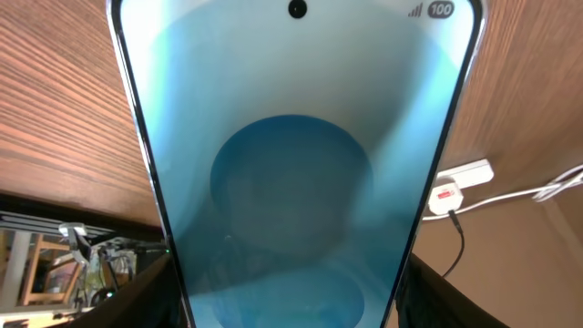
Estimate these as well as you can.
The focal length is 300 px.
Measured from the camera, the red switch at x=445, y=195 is 44.1 centimeters away.
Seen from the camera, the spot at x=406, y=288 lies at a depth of 8.6 centimeters.
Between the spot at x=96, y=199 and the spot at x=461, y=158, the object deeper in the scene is the spot at x=461, y=158.
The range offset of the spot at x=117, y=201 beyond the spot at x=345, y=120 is 31.2 centimeters.
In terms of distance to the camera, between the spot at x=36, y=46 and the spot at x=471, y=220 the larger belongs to the spot at x=471, y=220.
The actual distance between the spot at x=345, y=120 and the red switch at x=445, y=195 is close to 43.8 centimeters.
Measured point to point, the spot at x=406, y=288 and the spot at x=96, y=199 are 39.2 centimeters apart.
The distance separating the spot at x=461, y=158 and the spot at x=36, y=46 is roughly 48.2 centimeters.
